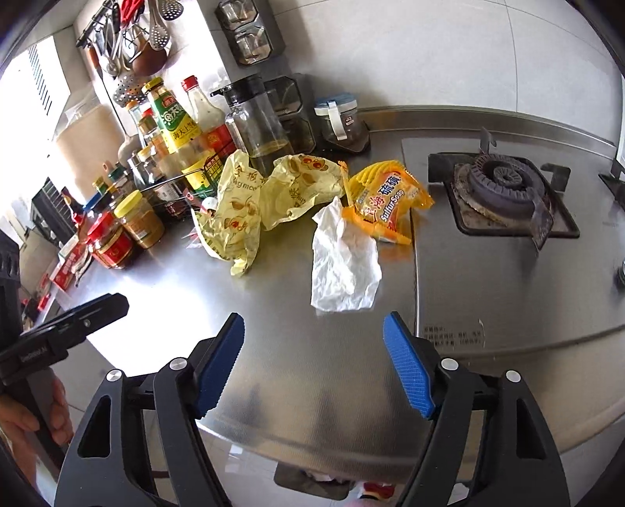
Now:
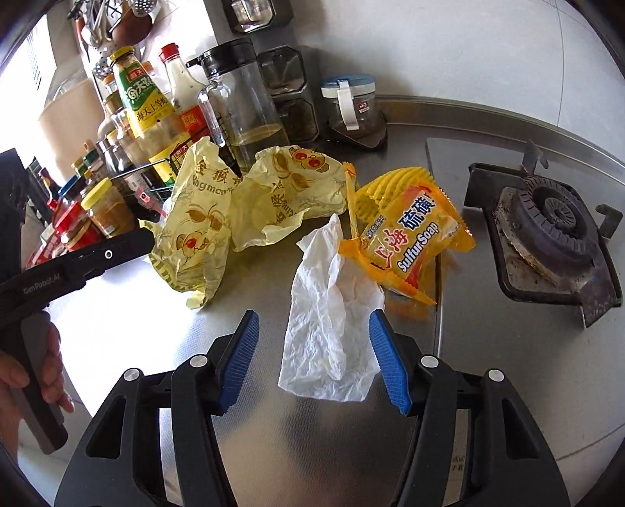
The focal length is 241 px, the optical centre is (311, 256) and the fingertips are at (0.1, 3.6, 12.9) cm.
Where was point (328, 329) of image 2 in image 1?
[341, 263]
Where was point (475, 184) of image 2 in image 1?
[432, 164]
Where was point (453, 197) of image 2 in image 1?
[418, 176]
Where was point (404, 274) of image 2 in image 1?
[385, 223]
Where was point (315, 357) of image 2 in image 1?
[334, 282]
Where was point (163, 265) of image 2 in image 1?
[213, 242]
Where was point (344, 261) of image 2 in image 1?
[346, 225]
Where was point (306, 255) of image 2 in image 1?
[319, 223]
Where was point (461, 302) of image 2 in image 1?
[429, 242]
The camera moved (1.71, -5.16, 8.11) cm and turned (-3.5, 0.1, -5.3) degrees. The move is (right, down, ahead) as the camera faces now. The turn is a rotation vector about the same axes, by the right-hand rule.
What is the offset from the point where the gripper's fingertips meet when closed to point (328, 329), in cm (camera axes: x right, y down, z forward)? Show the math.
Same point in image 1: (341, 263)
Lens distortion: small
Corrected for the turn = (341, 263) rotated by (3.5, -0.1, 5.3) degrees = (340, 251)
Shift in y = 251 - 329 = -78 px
Pixels from centre = 251 - 256 = -5 px
Depth = (focal length · move down - pixels from centre · move ahead) / shift = (241 · (-5.16) - (-5) · 8.11) / (-78) = (-1243.56 - (-40.55)) / (-78) = -1203.01 / (-78) = 15.4 cm
Right of the camera = (x - centre x) · depth / focal length = (328 - 311) · 15.4 / 241 = 1.1 cm
Down from the camera = (y - centre y) · depth / focal length = (329 - 256) · 15.4 / 241 = 4.7 cm
From the fingertips = (right, down, depth) - fingertips = (1.1, 4.7, 15.4) - (0.1, 3.6, 12.9) = (1.0, 1.1, 2.5) cm
If I closed now, would that point be between the fingertips? no
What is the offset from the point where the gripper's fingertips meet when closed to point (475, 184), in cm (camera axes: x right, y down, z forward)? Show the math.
Same point in image 1: (432, 164)
Lens distortion: too large to triangulate
Depth ≈ 17.1 cm
Right of the camera ≈ 14.6 cm
Down from the camera ≈ -6.4 cm
From the fingertips = (right, down, depth) - fingertips = (14.6, -6.4, 17.1) - (0.1, 3.6, 12.9) = (14.5, -10.0, 4.2) cm
If I closed now, would that point be between the fingertips? no
